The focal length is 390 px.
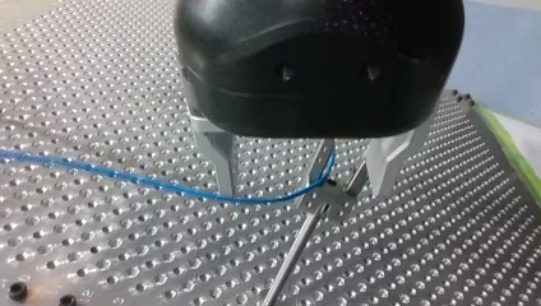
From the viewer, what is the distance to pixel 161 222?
0.317m

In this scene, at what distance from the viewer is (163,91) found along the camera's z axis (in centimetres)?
47.8

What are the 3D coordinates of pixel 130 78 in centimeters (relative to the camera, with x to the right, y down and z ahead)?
(-17.6, -10.3, 47.9)

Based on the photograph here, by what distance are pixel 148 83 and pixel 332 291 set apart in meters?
0.331

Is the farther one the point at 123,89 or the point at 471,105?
the point at 471,105

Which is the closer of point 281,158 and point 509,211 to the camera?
point 281,158

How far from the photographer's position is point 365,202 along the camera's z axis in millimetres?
434

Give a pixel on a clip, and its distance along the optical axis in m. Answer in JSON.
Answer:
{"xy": [328, 194], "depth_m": 0.212}

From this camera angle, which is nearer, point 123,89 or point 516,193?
point 123,89

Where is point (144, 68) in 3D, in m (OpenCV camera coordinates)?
(-0.168, -0.122, 0.508)

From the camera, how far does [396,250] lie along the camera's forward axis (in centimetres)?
38.1

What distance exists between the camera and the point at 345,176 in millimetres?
456

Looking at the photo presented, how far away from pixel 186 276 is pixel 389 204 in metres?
0.250

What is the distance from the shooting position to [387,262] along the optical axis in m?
0.365

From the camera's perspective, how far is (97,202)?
31.3 centimetres

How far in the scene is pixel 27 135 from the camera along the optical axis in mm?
347

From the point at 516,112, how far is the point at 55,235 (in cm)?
107.3

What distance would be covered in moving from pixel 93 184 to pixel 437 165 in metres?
0.449
